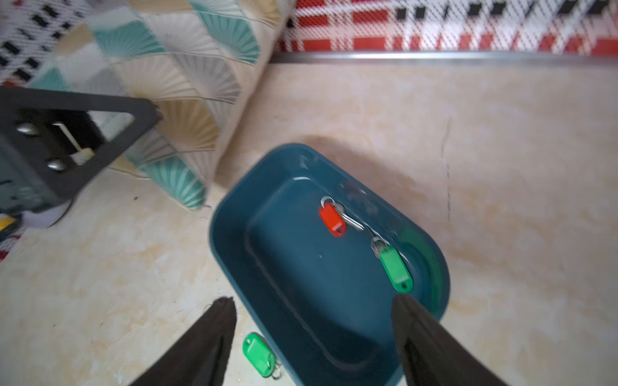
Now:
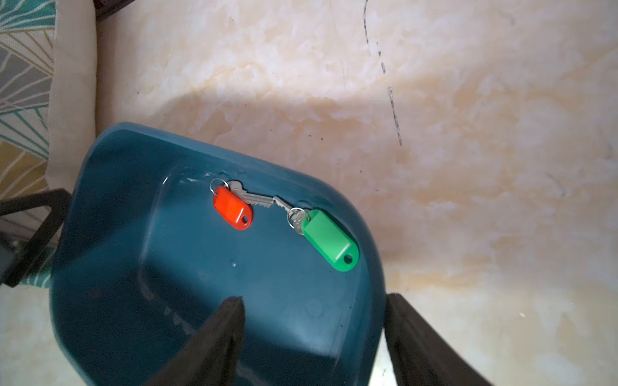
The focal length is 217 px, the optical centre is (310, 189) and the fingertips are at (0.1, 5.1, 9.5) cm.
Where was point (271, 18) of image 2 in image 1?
[384, 118]
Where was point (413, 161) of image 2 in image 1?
[454, 232]
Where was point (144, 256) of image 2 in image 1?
[252, 222]
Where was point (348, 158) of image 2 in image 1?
[414, 215]
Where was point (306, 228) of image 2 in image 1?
[382, 254]
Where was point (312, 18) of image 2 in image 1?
[411, 130]
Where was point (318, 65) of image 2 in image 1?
[408, 156]
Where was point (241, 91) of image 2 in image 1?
[353, 148]
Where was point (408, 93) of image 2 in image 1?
[459, 194]
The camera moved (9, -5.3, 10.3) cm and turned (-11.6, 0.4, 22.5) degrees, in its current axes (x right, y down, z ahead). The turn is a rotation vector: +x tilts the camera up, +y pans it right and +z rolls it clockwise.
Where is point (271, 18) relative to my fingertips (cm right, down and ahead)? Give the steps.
In image 1: (384, 118)
Lens distortion: small
Corrected for the turn = (384, 118) rotated by (11.6, -0.4, -22.5) degrees = (345, 40)
Shift in x = 345 - 271 = 74 px
Pixels from centre = 345 - 310 = 35 px
Depth = (focal length * move right - pixels from centre * move ahead) / shift = (217 * 9 - 35 * 10.3) / 74 = (1953 - 360.5) / 74 = 1592.5 / 74 = 21.5 cm
Right of the camera ~ -3.9 cm
Down from the camera ~ -15.9 cm
From the fingertips = (right, down, depth) - fingertips = (-3.9, -15.9, 21.5) - (0.1, 5.1, 9.5) = (-4.0, -21.0, 12.0) cm
If I closed now, would that point be between the fingertips? no
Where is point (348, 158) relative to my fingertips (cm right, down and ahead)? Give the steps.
In image 1: (414, 215)
Lens distortion: small
Corrected for the turn = (414, 215) rotated by (11.6, -0.4, -22.5) degrees = (407, 130)
Shift in x = 407 - 348 = 59 px
Pixels from centre = 407 - 310 = 97 px
Depth = (focal length * move right - pixels from centre * move ahead) / shift = (217 * 9 - 97 * 10.3) / 59 = (1953 - 999.1) / 59 = 953.9 / 59 = 16.2 cm
Right of the camera ~ 2.8 cm
Down from the camera ~ -2.1 cm
From the fingertips = (right, down, depth) - fingertips = (2.8, -2.1, 16.2) - (0.1, 5.1, 9.5) = (2.7, -7.2, 6.7) cm
If I closed now, would that point be between the fingertips? no
